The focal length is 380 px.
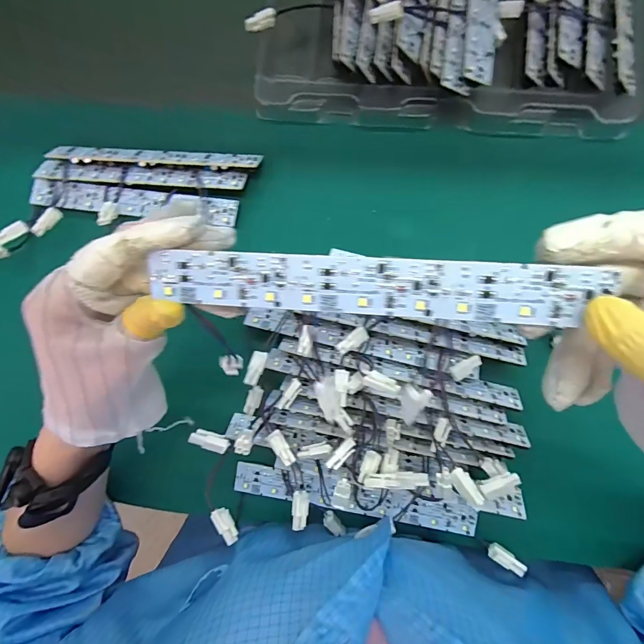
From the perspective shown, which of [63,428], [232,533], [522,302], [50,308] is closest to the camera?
[522,302]

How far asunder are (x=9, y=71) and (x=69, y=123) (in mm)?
80

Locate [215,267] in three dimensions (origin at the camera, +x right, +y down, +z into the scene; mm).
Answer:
(-47, -24, 169)

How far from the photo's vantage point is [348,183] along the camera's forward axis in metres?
0.346

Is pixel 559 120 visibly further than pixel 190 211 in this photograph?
Yes

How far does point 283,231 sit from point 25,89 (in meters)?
0.461

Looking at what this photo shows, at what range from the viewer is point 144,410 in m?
0.221

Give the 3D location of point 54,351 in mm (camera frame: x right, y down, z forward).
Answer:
(-126, 14, 181)

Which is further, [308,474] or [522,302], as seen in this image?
[308,474]

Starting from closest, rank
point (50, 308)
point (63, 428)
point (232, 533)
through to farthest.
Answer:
point (50, 308) → point (63, 428) → point (232, 533)

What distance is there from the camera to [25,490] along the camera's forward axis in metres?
0.230

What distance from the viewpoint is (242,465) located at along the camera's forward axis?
31.9cm

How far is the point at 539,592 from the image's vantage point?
29.2 centimetres

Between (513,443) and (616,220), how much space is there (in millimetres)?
198

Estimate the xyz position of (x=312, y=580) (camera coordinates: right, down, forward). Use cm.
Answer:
(-0.5, 14.9, 22.2)

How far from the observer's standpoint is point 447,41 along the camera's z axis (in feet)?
1.021

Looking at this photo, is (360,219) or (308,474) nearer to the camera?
(308,474)

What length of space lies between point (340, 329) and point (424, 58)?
0.763 ft

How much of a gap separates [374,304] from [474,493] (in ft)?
0.522

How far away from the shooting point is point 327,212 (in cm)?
34.7

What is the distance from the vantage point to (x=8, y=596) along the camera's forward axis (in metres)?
0.261

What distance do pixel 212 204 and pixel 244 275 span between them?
207 millimetres

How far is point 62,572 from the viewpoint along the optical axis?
26.7 cm
